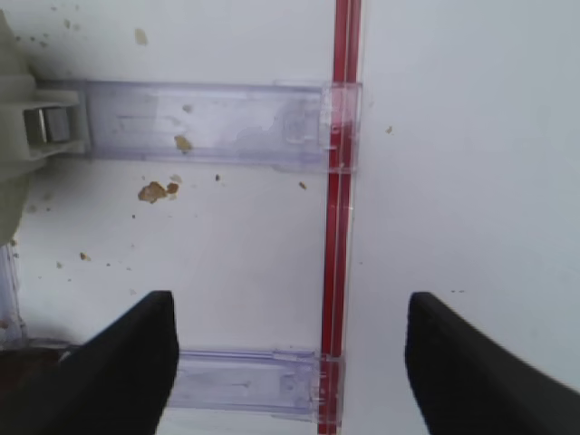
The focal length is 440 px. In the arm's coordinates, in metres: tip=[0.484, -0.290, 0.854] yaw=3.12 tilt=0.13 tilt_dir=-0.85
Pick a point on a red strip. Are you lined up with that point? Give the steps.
Red strip: pixel (342, 181)
Going straight down, the gripper lands at: (308, 223)
Error right in the image ≈ 0.015 m
Error up in the image ≈ 0.020 m
Image right, in the arm's axes = (cos(yaw), sin(yaw)) = (cos(3.12), sin(3.12)) = (-1.000, 0.022)
Image up, in the arm's axes = (-sin(yaw), cos(yaw)) = (-0.022, -1.000)
Move = error right × image right + error up × image up = 0.015 × (-1.000, 0.022) + 0.020 × (-0.022, -1.000) = (-0.015, -0.020) m
Target = tip + move = (0.484, -0.290) + (-0.015, -0.020) = (0.469, -0.310) m
Length of the move = √((-0.015)² + (-0.020)²) = 0.025 m
Lined up (within 0.02 m)? 0.025 ≥ 0.02, so no
